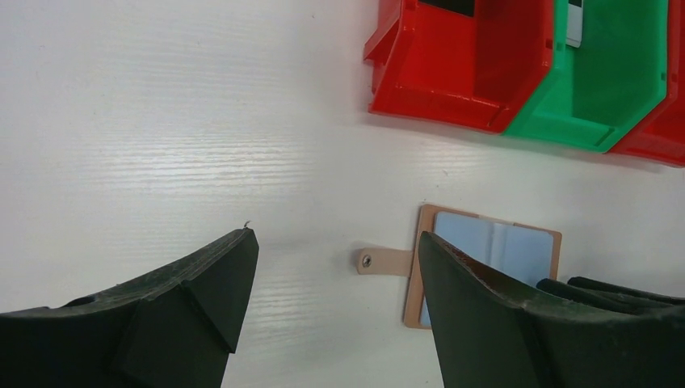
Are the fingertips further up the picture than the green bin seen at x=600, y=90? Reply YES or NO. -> NO.
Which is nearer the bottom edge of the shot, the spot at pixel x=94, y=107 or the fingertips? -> The fingertips.
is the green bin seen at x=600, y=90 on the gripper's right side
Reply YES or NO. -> YES
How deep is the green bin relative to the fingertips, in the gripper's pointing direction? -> About 0.206 meters.
